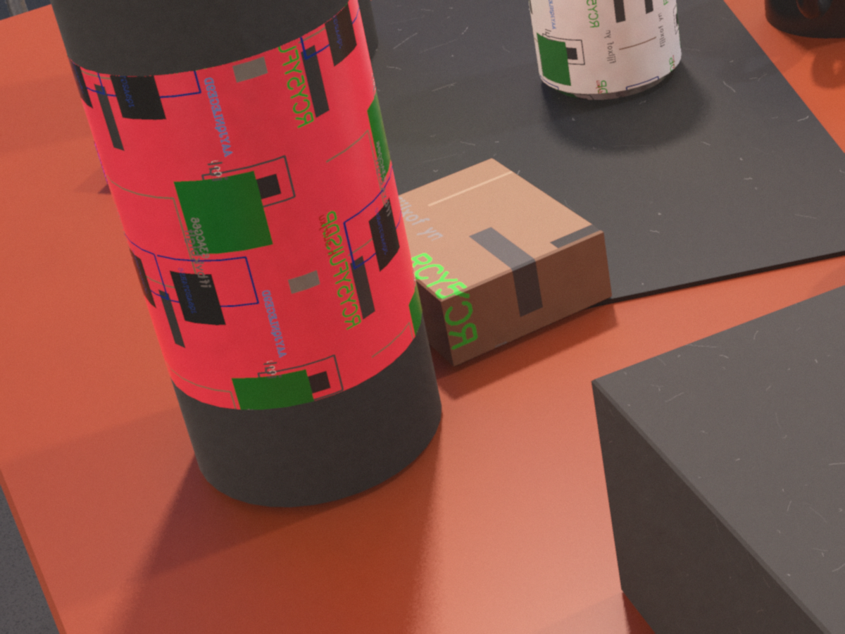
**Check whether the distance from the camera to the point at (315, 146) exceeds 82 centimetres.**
No.

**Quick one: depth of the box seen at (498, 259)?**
56.0 centimetres.

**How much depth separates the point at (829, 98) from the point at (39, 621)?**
80.1 centimetres.

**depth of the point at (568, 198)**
65.2 centimetres.

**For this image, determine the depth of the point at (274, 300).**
46.5 centimetres.

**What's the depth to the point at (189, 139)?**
43.7 centimetres.

